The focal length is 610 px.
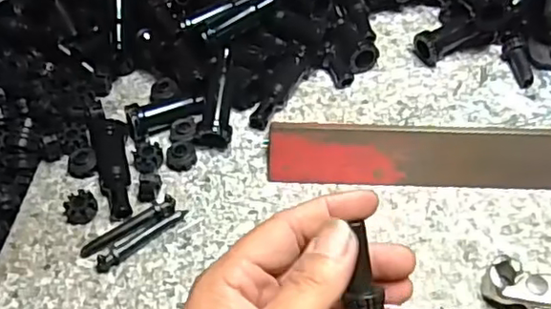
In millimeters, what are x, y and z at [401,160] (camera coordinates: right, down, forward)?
(81, 4, 391)

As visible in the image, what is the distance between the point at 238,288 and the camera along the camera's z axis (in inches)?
8.97

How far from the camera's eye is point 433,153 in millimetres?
392

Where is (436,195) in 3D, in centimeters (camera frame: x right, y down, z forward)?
(10.2, 2.6, 38.7)

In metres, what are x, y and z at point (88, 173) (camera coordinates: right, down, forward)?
(-0.122, 0.012, 0.393)

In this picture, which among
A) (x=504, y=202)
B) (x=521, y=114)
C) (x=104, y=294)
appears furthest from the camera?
(x=521, y=114)

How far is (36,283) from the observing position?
1.144 ft

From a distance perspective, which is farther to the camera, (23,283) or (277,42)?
(277,42)

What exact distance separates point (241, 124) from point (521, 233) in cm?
19.4

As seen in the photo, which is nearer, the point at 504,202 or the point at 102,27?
the point at 504,202

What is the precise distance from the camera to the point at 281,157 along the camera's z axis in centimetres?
38.9

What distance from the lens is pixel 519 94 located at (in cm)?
44.3

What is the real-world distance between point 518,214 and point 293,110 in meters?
0.162

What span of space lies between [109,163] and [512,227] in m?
0.252

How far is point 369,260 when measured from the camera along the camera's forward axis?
25.8 centimetres

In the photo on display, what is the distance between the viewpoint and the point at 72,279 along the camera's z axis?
0.350 m

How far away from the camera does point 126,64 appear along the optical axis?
45.0 centimetres

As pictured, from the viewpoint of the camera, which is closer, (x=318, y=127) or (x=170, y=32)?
(x=318, y=127)

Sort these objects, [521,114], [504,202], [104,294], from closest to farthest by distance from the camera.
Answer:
[104,294] → [504,202] → [521,114]

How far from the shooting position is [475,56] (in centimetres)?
46.7

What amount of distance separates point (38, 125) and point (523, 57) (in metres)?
0.345

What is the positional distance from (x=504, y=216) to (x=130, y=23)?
29.0 centimetres

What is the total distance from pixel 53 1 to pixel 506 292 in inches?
14.13
